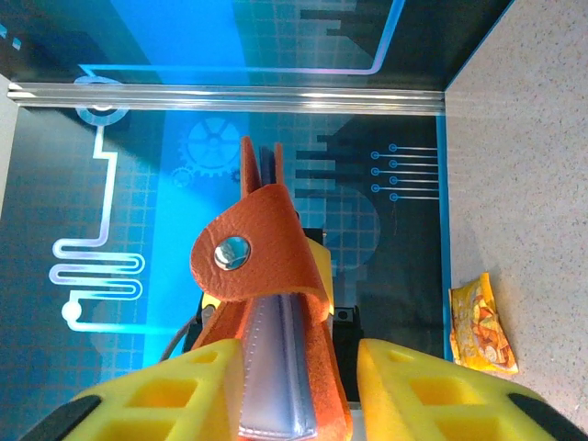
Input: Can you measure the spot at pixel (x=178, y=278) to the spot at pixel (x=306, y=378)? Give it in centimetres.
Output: ~69.6 cm
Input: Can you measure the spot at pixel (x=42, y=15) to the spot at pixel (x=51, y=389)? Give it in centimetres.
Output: ~68.9 cm
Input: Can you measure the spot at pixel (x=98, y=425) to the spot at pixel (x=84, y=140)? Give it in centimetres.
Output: ~88.6 cm
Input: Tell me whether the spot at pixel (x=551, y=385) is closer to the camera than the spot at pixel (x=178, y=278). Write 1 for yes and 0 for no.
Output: 1
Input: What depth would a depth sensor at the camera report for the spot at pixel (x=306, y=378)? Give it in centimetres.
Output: ~9.6 cm
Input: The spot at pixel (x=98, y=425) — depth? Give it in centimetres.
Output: ~5.7 cm
